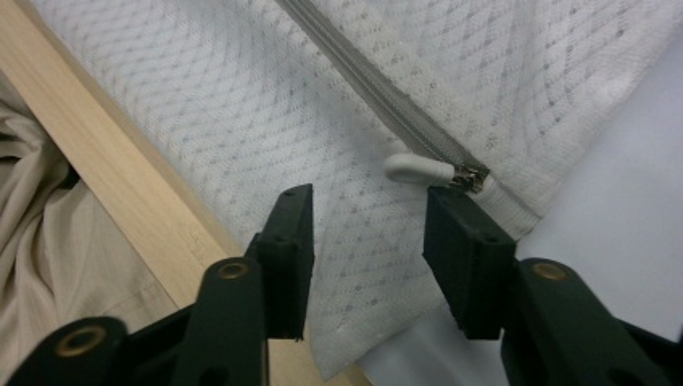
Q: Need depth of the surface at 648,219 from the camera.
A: Roughly 5.2 inches.
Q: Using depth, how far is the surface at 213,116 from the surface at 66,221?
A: Roughly 5.6 inches.
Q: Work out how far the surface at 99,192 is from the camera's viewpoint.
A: Roughly 6.1 inches.
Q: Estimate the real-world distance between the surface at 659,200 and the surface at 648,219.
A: Roughly 0.3 inches.
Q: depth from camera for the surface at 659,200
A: Roughly 5.2 inches.
